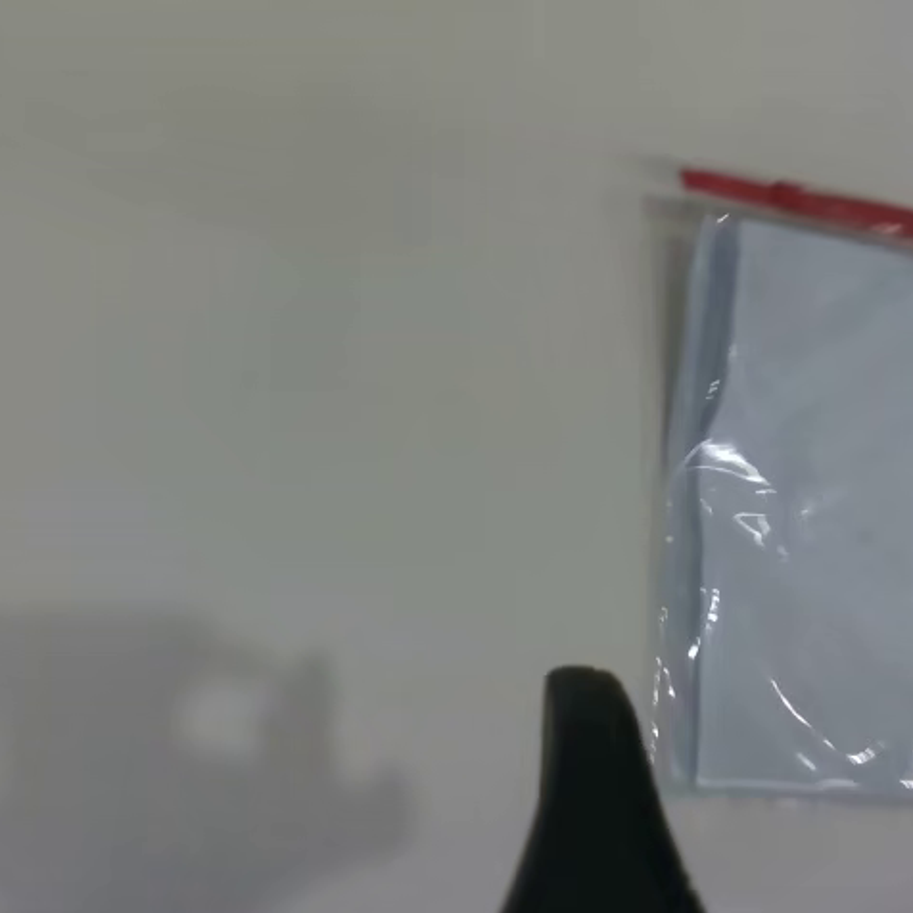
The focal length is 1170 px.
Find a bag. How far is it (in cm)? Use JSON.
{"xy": [854, 499], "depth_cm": 47.3}
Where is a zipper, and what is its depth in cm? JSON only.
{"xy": [854, 215], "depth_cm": 49.3}
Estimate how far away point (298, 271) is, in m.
0.444
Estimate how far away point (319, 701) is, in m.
0.414
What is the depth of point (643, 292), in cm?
47.3
